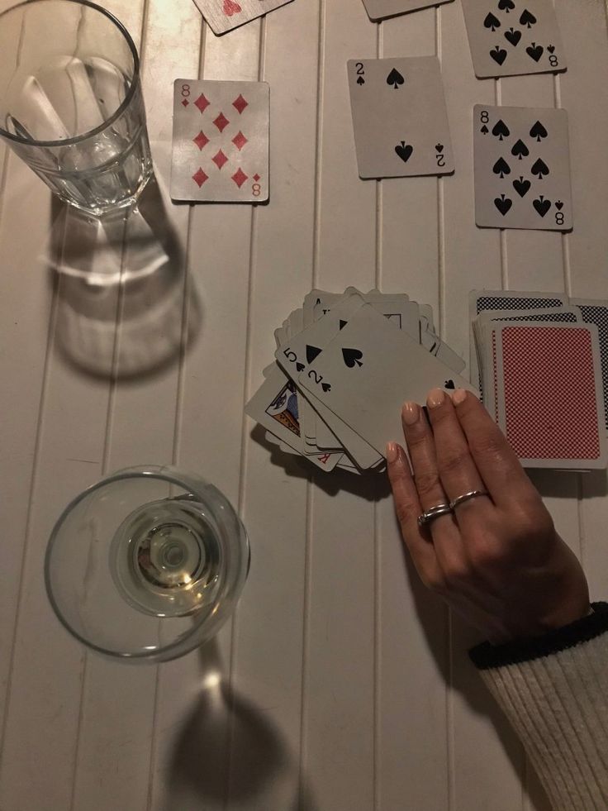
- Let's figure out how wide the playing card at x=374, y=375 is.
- About 0.069 m
